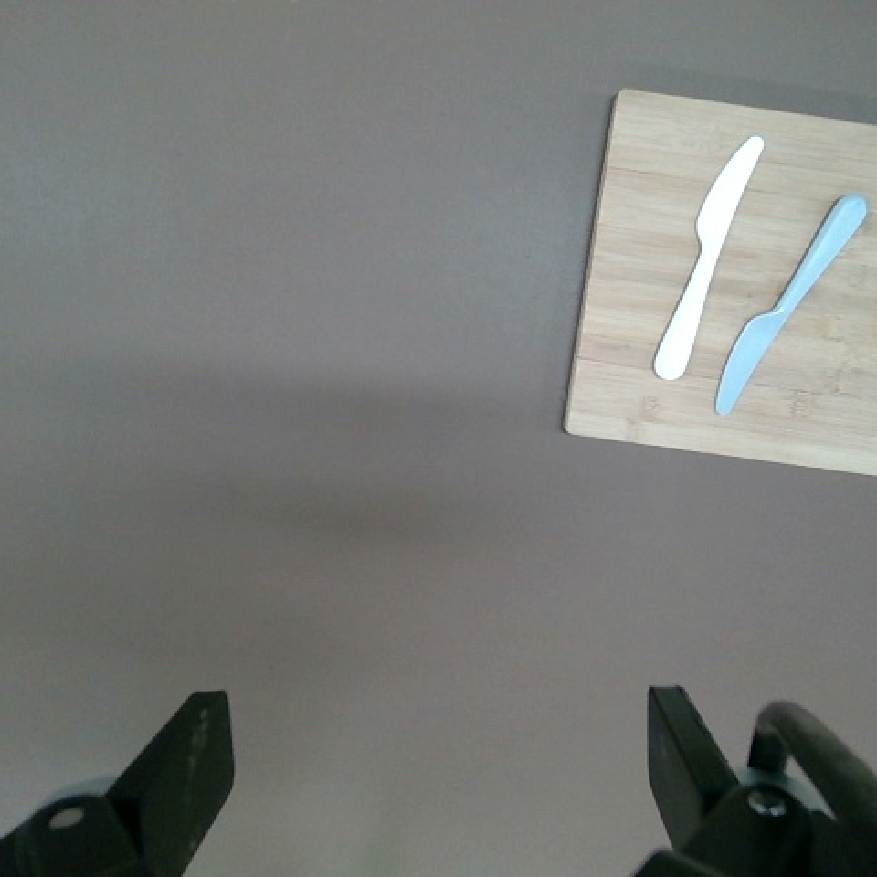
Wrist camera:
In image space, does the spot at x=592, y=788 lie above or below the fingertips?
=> Below.
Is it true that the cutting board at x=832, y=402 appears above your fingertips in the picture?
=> Yes.
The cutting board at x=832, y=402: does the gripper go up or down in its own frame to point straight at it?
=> Up.
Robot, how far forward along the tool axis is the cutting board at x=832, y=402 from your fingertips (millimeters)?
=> About 354 millimeters.
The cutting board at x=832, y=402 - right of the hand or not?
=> Yes.
